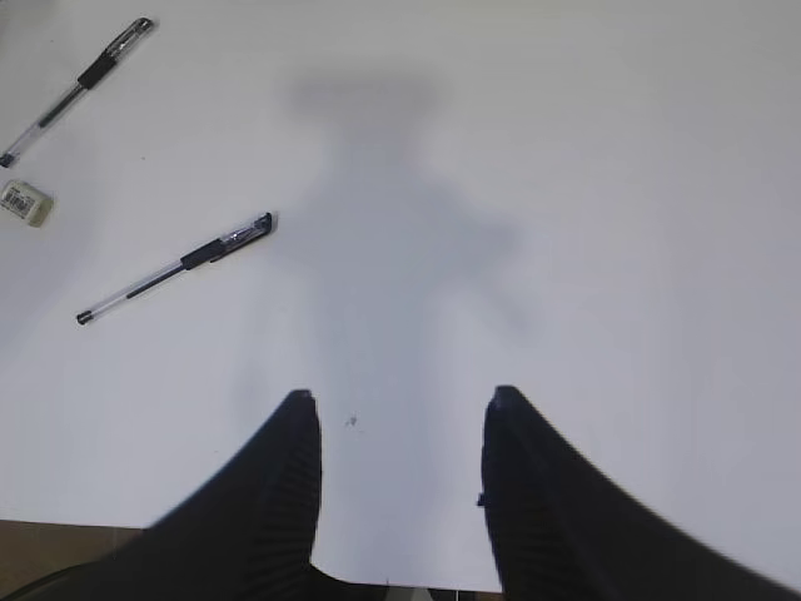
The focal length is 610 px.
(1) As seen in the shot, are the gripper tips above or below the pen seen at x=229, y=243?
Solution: Below.
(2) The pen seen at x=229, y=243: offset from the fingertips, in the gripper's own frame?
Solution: Left: 10.9 centimeters, down: 7.9 centimeters and forward: 29.4 centimeters.
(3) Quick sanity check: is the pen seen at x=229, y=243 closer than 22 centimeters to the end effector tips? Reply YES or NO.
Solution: NO.
